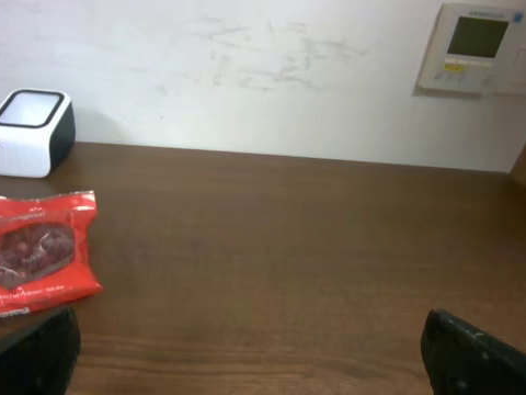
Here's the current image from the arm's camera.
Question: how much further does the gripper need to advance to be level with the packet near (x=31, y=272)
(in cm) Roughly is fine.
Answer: 17

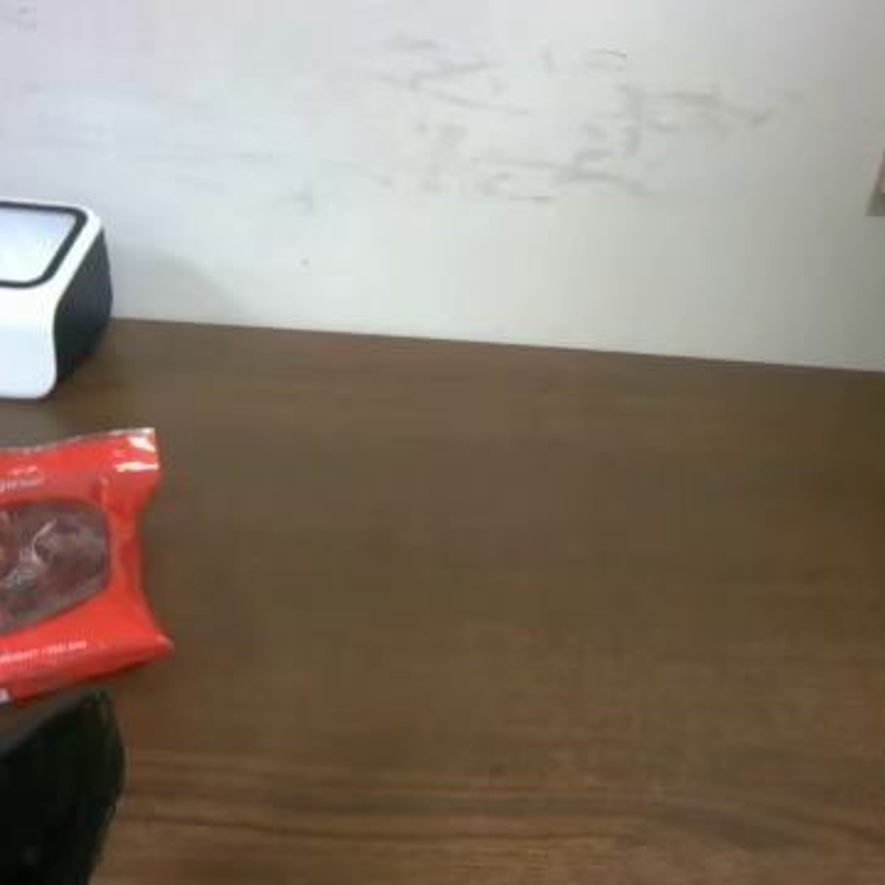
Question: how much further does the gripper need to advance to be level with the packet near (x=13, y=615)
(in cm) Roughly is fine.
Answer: 17

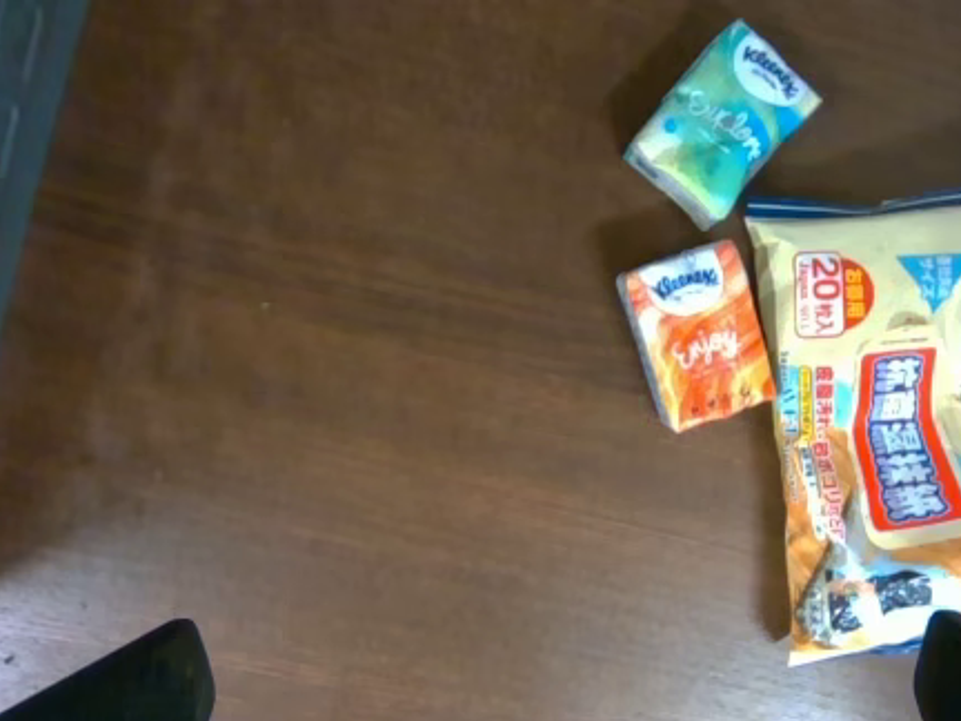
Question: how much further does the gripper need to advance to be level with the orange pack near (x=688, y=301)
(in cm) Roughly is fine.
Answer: 23

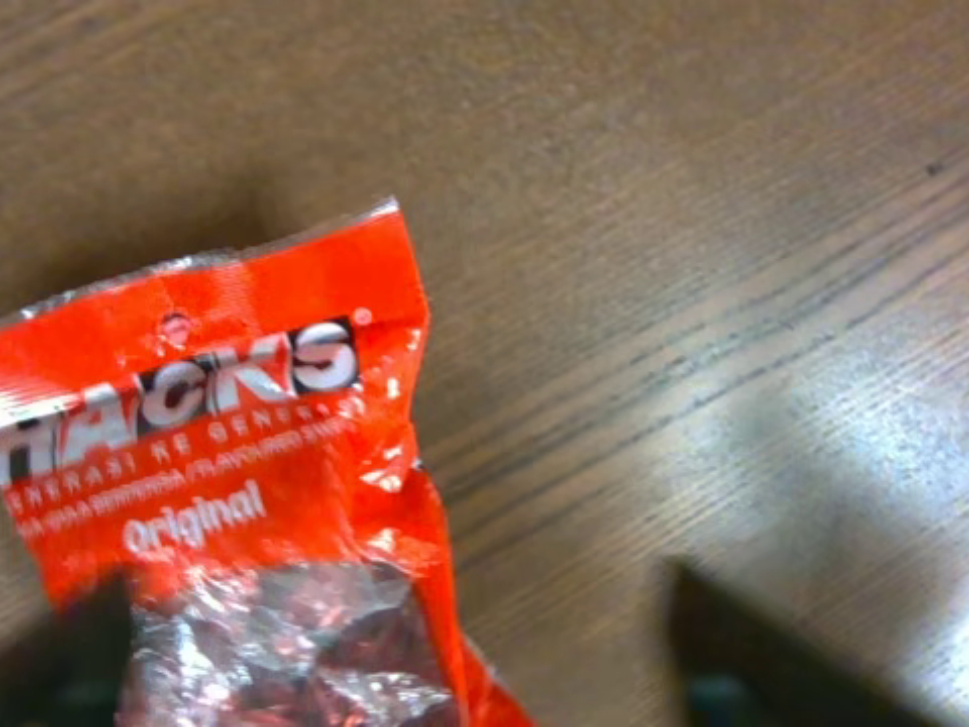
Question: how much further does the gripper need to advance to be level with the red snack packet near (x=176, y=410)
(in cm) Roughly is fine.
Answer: 5

